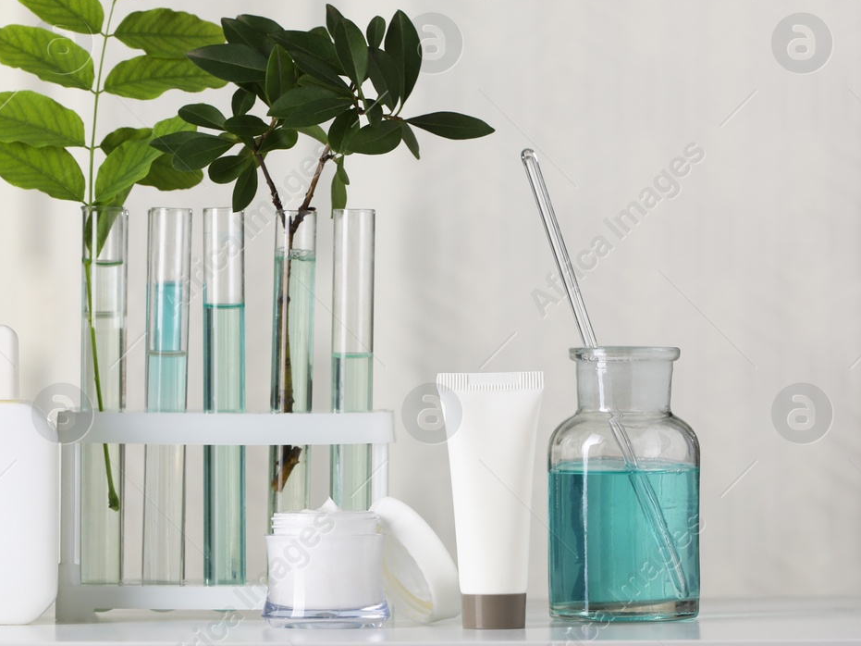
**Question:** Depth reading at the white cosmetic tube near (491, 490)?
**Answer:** 72.0 centimetres.

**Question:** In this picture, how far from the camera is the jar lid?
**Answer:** 74.5 centimetres.

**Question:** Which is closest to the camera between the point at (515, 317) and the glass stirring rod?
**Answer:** The glass stirring rod.

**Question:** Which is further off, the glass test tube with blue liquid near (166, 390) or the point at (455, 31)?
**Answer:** The point at (455, 31).

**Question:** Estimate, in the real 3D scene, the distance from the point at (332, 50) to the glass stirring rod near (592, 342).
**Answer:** 16.2 centimetres.

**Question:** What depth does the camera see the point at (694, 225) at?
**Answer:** 90.1 centimetres.

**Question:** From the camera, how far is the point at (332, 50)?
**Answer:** 76.9 centimetres.

